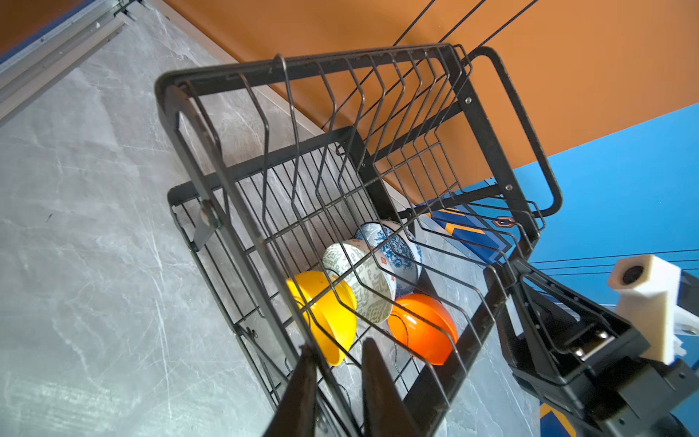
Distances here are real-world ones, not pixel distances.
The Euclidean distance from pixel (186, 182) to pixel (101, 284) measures 13 cm.
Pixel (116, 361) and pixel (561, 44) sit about 56 cm from each other.
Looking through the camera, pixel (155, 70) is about 33 cm away.
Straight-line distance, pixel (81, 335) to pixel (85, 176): 16 cm.
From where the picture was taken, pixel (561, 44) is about 26 cm away.
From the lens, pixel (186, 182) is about 31 cm away.
